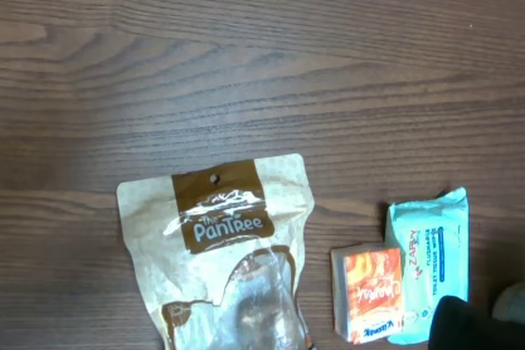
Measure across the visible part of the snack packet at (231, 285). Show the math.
True span ≈ 12.8 cm
Edge pixels: (143, 296), (299, 278)
Span in the image = √((299 − 143)² + (296 − 278)²) = 157 px
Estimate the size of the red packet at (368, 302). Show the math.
True span ≈ 7.8 cm
Edge pixels: (365, 245), (370, 340)
Span in the image = √((370 − 365)² + (340 − 245)²) = 95 px
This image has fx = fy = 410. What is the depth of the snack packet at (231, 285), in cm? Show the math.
Depth = focal length × true span / span in the image = 410 × 12.8 / 157 = 33.4 cm
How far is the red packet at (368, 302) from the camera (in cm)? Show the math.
Depth = focal length × true span / span in the image = 410 × 7.8 / 95 = 33.7 cm
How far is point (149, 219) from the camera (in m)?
0.307
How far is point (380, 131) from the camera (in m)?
0.359
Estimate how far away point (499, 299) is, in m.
0.386
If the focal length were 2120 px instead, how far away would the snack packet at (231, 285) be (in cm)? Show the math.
Depth = focal length × true span / span in the image = 2120 × 12.8 / 157 = 172.8 cm
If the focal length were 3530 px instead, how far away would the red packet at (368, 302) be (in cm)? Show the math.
Depth = focal length × true span / span in the image = 3530 × 7.8 / 95 = 289.8 cm
